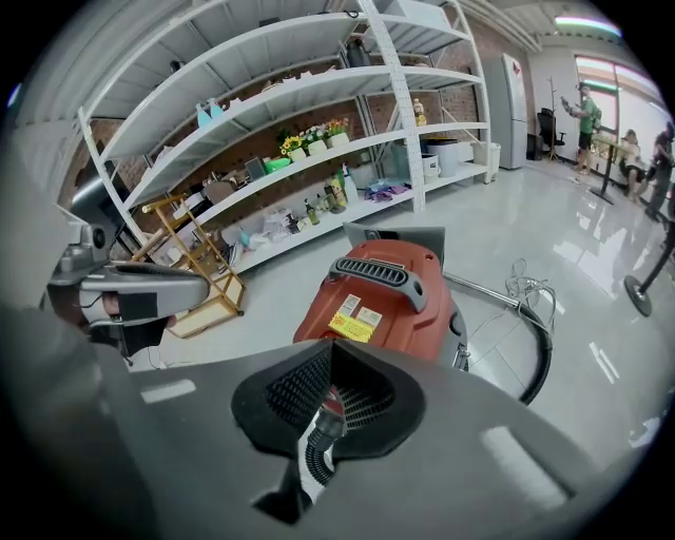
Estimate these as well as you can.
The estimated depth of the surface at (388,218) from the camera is one thousand one hundred forty-two millimetres.
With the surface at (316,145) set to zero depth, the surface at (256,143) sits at one hundred sixty-four millimetres.
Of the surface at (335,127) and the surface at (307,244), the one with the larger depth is the surface at (307,244).
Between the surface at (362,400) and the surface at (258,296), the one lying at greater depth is the surface at (258,296).
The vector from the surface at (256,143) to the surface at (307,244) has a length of nine hundred sixty-nine millimetres.
